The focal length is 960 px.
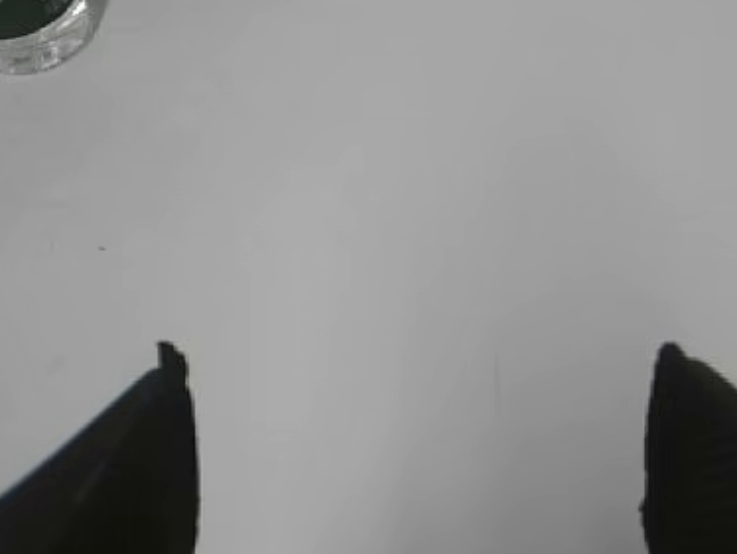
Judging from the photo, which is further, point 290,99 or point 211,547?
point 290,99

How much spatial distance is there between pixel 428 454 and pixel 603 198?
0.14 meters

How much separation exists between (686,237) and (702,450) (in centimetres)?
31.0

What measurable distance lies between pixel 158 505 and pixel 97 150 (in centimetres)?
35.3

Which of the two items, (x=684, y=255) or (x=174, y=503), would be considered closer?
(x=174, y=503)

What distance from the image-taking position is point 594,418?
1.152ft

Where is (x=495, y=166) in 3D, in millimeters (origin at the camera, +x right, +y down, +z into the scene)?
(56, -48, 419)

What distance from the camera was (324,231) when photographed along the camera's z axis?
1.328 feet

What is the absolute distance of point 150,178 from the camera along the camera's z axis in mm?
427

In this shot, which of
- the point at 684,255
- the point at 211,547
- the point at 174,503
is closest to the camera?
the point at 174,503

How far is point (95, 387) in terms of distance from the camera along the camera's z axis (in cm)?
37.2

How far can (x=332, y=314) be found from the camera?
1.257 feet

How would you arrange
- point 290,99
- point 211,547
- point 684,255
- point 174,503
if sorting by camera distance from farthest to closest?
point 290,99 → point 684,255 → point 211,547 → point 174,503

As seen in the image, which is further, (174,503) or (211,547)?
(211,547)

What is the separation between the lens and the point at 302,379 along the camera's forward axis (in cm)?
36.8

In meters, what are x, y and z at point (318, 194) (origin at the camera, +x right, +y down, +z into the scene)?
(-0.022, -0.036, 0.416)

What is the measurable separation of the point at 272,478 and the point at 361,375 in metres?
0.05

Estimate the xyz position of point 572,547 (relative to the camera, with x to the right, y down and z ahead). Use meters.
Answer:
(0.069, 0.090, 0.328)

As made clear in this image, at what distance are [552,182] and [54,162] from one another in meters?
0.22

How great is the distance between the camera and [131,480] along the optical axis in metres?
0.10

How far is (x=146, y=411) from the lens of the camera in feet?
0.35

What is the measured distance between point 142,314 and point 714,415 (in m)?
0.31

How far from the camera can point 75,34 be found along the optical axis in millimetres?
465
